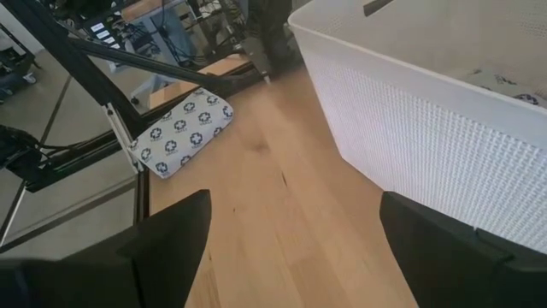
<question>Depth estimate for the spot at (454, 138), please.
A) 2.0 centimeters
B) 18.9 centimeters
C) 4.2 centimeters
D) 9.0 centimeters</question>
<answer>B</answer>
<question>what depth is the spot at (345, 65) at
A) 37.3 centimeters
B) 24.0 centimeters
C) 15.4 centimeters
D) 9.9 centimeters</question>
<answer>B</answer>
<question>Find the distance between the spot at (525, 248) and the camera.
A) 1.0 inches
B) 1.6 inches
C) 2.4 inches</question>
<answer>C</answer>
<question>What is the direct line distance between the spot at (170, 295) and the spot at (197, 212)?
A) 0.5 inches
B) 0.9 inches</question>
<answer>B</answer>
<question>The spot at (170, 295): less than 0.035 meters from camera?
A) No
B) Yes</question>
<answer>A</answer>
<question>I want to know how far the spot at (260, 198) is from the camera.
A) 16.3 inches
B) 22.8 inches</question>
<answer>A</answer>
